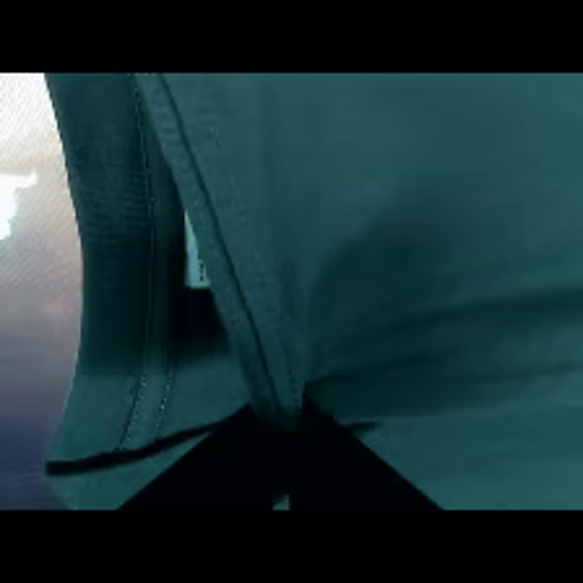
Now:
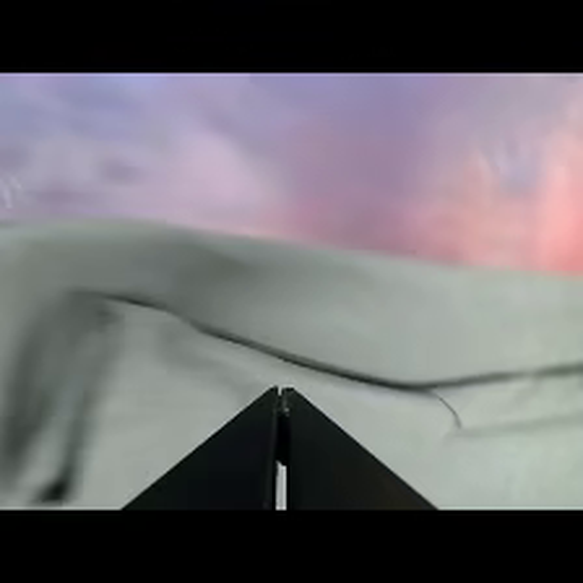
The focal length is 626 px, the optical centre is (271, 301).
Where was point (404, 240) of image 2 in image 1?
out of view
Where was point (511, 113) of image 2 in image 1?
out of view
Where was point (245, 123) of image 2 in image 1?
out of view
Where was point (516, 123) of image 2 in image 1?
out of view
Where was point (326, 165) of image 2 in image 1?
out of view
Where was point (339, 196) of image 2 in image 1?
out of view
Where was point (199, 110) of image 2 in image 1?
out of view
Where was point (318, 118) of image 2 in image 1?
out of view
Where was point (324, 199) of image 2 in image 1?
out of view
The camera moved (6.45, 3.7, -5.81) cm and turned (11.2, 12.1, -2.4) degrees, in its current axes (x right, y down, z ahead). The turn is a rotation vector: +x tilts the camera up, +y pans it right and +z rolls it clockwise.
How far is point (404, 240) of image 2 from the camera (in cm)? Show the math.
Same point in image 1: out of view, so can't triangulate
Depth by eye ≈ 33.2 cm
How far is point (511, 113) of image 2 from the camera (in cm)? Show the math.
Same point in image 1: out of view, so can't triangulate
Depth by eye ≈ 34.0 cm
